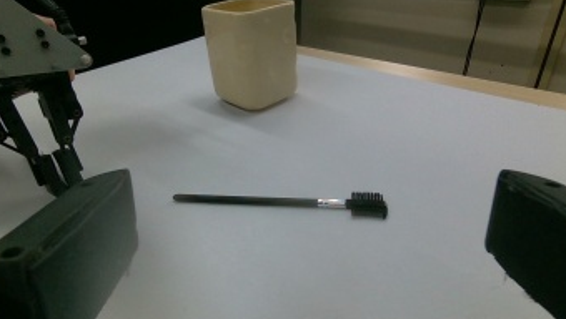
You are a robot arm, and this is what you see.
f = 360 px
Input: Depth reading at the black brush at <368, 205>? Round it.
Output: 0.26 meters
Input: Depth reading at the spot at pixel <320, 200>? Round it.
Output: 0.27 meters
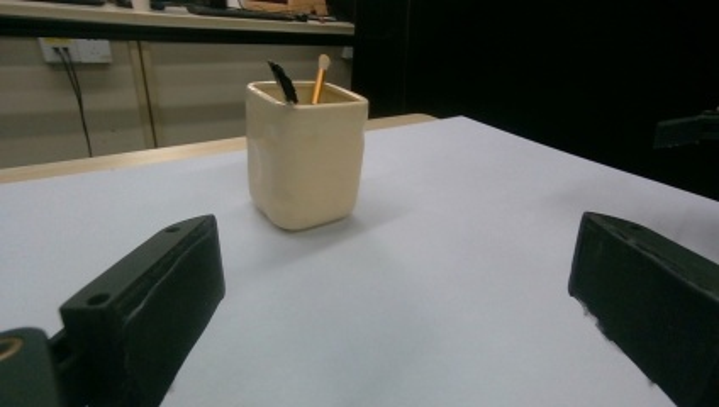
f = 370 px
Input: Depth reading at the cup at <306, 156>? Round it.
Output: 0.28 meters
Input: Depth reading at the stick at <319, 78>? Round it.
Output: 0.34 meters
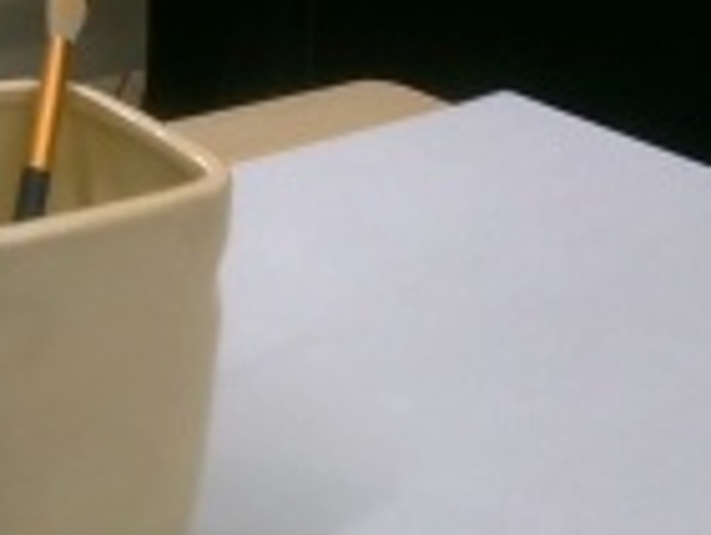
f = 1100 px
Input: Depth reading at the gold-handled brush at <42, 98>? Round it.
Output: 0.28 meters
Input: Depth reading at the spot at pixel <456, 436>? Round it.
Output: 0.36 meters
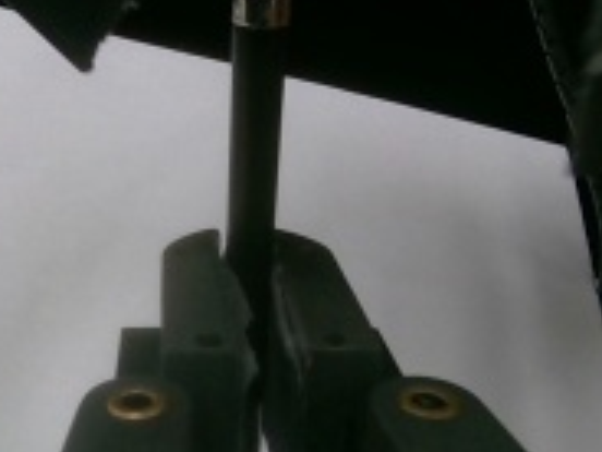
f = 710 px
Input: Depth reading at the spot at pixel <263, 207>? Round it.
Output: 0.09 meters
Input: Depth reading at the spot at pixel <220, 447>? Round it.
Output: 0.08 meters
